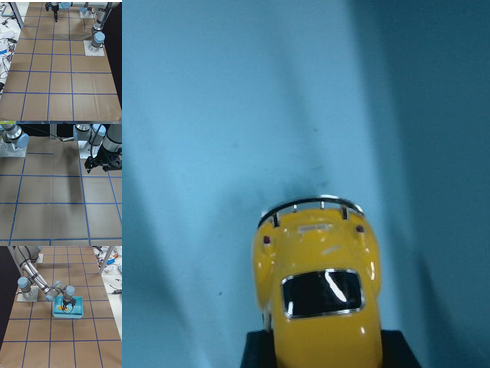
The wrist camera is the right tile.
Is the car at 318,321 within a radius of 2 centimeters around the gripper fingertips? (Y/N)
N

